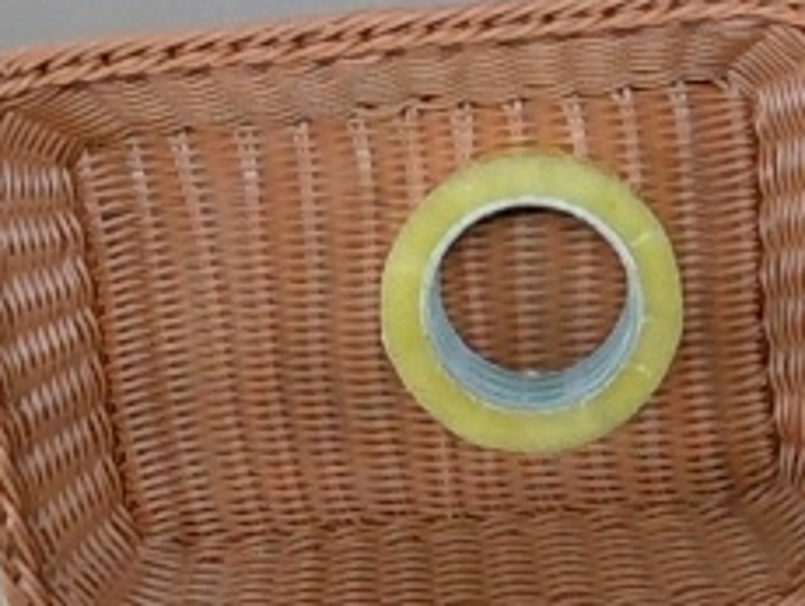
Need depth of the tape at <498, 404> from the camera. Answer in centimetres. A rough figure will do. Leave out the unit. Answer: 52
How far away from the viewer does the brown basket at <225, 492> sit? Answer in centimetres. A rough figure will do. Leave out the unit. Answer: 57
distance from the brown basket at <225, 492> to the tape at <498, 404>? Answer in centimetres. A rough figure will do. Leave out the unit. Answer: 13
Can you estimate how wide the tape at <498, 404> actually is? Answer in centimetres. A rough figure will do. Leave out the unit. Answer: 11
